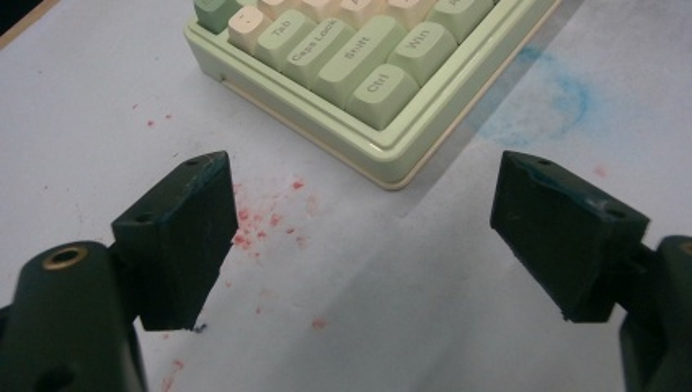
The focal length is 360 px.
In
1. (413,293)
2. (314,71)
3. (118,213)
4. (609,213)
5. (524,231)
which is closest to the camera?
(609,213)

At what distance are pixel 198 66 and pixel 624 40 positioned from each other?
212 mm

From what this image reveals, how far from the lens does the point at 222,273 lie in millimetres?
144

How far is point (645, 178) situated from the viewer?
114 mm

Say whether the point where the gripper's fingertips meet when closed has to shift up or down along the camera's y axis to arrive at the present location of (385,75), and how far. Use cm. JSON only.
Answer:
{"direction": "up", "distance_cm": 3.8}

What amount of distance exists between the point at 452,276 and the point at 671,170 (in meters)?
0.08

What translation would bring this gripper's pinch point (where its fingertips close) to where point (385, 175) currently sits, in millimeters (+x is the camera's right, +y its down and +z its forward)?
(10, -3, 23)

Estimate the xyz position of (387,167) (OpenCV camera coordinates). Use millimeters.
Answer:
(15, -10, 126)

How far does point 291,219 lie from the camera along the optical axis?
0.15m

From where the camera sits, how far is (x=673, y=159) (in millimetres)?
114

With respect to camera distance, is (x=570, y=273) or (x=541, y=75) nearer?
(x=570, y=273)

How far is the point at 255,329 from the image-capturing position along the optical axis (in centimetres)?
12.9

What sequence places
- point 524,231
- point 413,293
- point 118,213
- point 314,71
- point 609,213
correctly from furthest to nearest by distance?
point 118,213, point 314,71, point 413,293, point 524,231, point 609,213

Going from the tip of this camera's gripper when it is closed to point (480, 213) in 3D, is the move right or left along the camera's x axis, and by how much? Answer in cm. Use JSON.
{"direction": "right", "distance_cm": 4.2}

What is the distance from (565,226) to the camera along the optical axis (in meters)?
0.08

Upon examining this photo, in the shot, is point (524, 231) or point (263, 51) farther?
point (263, 51)

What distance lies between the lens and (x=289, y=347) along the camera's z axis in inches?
4.84

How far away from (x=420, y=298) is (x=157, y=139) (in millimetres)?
162

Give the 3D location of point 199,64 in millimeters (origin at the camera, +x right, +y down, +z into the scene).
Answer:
(-84, -75, 201)

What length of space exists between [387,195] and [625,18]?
0.12 m

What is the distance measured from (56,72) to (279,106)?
220mm

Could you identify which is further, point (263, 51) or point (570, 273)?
point (263, 51)

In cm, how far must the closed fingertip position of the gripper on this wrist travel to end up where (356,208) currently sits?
3.3

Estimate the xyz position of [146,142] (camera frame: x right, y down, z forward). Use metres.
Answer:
(-0.111, -0.030, 0.195)

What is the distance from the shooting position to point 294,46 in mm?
150

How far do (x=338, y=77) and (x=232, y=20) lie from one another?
66 mm

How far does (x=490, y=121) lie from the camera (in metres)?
0.14
